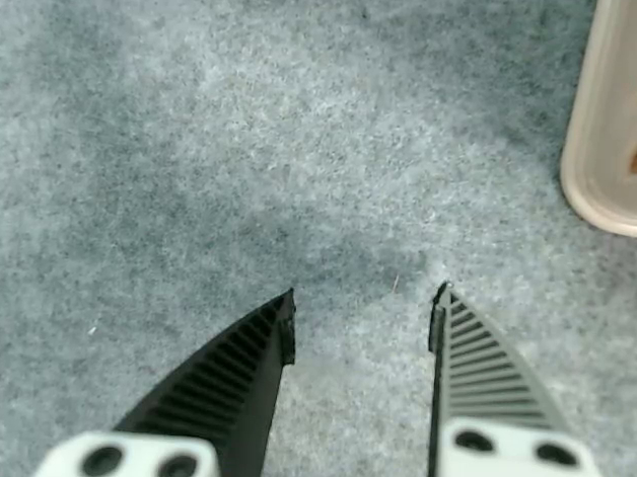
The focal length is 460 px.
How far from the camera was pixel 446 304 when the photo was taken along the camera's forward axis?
0.119 meters

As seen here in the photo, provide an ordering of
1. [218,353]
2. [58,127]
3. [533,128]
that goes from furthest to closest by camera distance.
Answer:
[58,127] > [533,128] > [218,353]

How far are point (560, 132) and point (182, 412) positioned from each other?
0.121 m

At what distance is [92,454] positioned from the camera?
0.068 metres

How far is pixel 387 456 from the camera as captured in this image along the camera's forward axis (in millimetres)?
138

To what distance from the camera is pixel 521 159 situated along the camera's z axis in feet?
0.430

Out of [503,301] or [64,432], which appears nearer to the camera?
[503,301]

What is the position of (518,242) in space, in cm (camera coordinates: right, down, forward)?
(5.7, 0.1, 13.1)

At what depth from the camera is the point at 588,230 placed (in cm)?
12.9

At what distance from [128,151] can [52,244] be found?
4.1 centimetres

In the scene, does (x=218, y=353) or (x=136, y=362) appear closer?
(x=218, y=353)

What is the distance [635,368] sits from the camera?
0.414 feet

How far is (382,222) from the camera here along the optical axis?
0.136m

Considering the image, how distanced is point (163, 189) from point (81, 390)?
0.237 ft

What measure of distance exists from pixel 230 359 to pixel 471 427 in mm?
49

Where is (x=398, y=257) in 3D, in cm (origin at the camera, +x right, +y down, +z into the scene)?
(2.3, 0.6, 13.5)

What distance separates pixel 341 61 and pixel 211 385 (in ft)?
0.326

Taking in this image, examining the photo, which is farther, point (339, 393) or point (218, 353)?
point (339, 393)

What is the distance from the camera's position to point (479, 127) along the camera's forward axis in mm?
133

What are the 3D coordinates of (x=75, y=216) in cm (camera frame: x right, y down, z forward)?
(-8.0, -0.7, 15.2)

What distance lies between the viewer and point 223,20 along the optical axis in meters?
0.143

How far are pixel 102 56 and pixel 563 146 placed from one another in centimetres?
14.5

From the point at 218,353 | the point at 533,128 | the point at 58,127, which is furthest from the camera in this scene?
the point at 58,127
